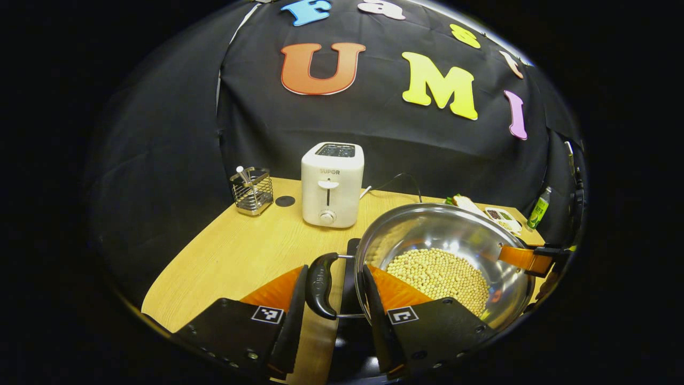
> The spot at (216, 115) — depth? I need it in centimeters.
~47.1cm
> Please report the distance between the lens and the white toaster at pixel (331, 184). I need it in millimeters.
~310mm
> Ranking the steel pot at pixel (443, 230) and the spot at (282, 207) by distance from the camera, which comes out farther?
The spot at (282, 207)
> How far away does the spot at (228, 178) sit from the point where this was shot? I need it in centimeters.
~61.8cm
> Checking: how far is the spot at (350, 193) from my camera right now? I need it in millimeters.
~328mm
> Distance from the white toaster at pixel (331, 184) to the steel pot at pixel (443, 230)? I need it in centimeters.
~21.5cm
